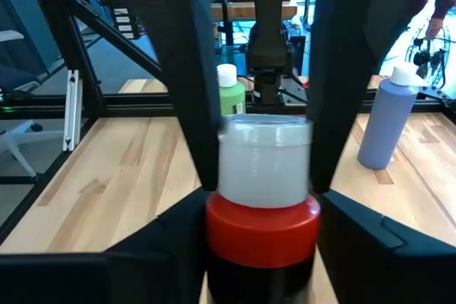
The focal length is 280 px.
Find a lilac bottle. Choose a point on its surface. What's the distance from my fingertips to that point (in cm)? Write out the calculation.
Where the fingertips would meet: pixel (267, 196), depth ≈ 10.9 cm
Lilac bottle: pixel (391, 118), depth ≈ 38.4 cm
Ahead = object depth - fingertip depth = 38.4 - 10.9 = 27.5 cm
Right of the fingertips ≈ 20.1 cm
Down from the fingertips ≈ -6.2 cm
Straight-line distance = √(ahead² + right² + down²) = √(27.5² + 20.1² + (-6.2)²) = 34.6 cm
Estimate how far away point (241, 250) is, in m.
0.069
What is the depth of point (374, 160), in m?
0.430
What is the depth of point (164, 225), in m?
0.070
